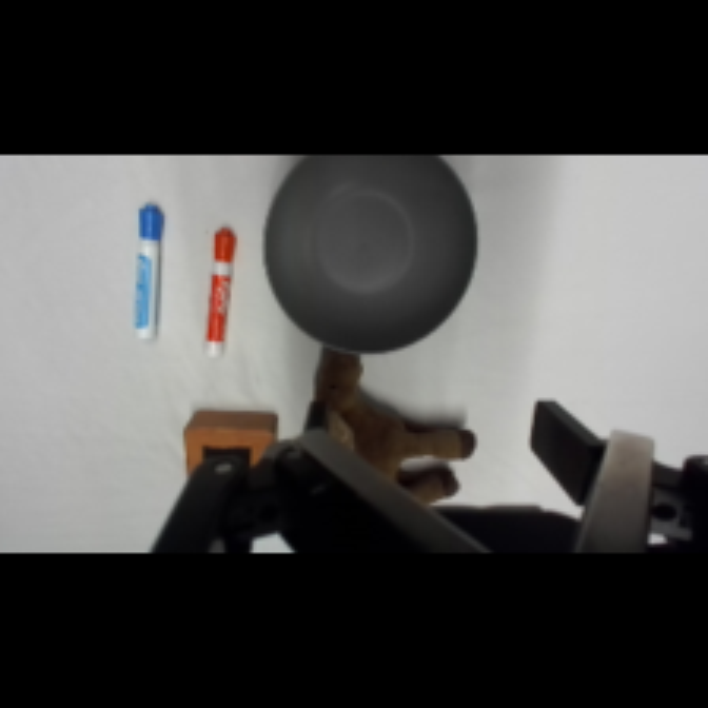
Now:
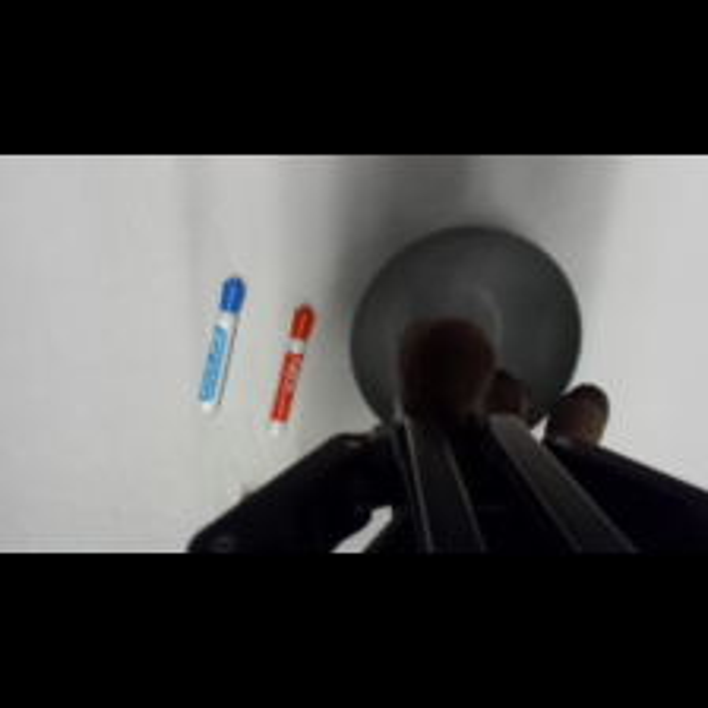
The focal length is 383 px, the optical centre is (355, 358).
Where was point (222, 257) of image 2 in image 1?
[134, 183]
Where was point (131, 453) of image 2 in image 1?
[80, 384]
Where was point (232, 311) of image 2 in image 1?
[153, 238]
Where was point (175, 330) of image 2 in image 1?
[100, 261]
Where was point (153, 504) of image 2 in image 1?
[111, 428]
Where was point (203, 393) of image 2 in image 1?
[138, 320]
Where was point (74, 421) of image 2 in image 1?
[18, 358]
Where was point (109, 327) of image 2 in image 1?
[32, 262]
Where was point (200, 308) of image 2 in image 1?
[121, 237]
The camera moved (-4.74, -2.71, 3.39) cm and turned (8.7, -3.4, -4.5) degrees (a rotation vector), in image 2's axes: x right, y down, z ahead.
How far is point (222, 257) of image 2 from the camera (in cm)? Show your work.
In image 1: (134, 183)
Lens distortion: small
Corrected for the turn = (134, 183) rotated by (-8.7, 3.4, 4.5) degrees = (185, 239)
Shift in x = 185 − 222 = -37 px
Pixels from centre = 185 − 355 = -170 px
Depth = (focal length × move right − pixels from centre × move ahead) / shift = (383 × (-4.74) − (-170) × 3.39) / (-37) = (-1815.42 − (-576.3)) / (-37) = -1239.12 / (-37) = 33.5 cm
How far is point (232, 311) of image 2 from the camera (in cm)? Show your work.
In image 1: (153, 238)
Lens distortion: small
Corrected for the turn = (153, 238) rotated by (-8.7, 3.4, 4.5) degrees = (195, 288)
Shift in x = 195 − 232 = -37 px
Pixels from centre = 195 − 355 = -160 px
Depth = (focal length × move right − pixels from centre × move ahead) / shift = (383 × (-4.74) − (-160) × 3.39) / (-37) = (-1815.42 − (-542.4)) / (-37) = -1273.02 / (-37) = 34.4 cm
